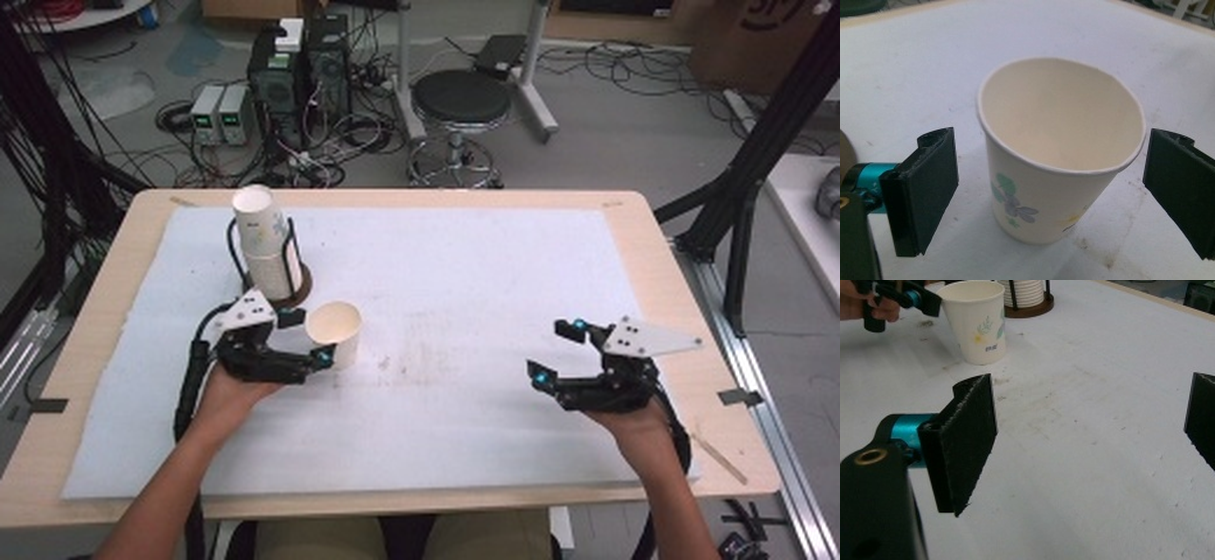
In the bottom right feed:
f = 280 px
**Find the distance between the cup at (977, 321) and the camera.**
The camera is 29.9 centimetres from the cup at (977, 321).

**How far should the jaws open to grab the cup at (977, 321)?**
6.0 centimetres, roughly.

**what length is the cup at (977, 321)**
9.9 centimetres or so.

